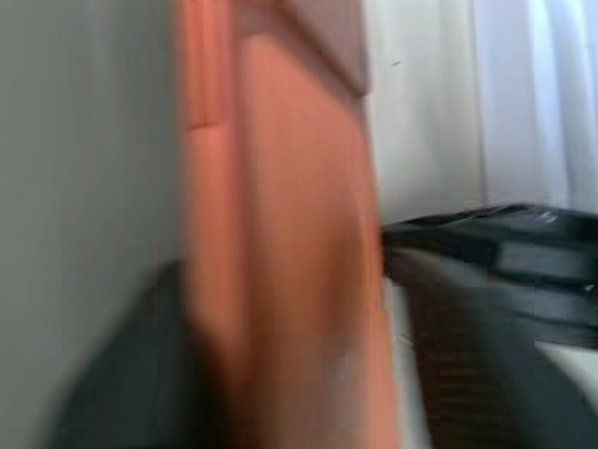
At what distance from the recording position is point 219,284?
0.073 metres

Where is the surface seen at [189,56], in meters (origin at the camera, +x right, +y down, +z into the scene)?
(-0.016, -0.024, 0.083)

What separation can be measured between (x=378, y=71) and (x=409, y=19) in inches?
1.17

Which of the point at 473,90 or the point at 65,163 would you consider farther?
the point at 473,90

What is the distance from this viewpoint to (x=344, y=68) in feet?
0.454

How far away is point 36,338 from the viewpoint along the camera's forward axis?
86 mm

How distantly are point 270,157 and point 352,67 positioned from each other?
0.209 ft

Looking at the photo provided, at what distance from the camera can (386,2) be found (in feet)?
0.578

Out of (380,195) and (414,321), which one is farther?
(380,195)

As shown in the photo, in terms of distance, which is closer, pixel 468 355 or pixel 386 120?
pixel 468 355

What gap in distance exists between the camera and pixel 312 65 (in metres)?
0.117

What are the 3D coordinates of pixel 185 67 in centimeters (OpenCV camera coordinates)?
(-1.6, -2.3, 8.3)

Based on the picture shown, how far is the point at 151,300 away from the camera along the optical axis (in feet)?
0.264

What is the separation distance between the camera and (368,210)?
0.478 ft

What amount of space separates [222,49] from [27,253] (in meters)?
0.044

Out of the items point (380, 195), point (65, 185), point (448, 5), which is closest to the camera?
point (65, 185)

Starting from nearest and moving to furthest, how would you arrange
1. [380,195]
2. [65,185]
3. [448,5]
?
[65,185], [380,195], [448,5]

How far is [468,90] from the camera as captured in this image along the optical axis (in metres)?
0.206

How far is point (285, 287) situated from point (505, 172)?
14.3 centimetres

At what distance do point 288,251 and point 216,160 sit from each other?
23mm

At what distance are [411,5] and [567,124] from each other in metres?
0.113

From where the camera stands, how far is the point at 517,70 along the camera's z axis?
21.4 centimetres

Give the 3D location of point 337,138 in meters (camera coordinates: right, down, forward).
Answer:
(0.008, -0.019, 0.127)
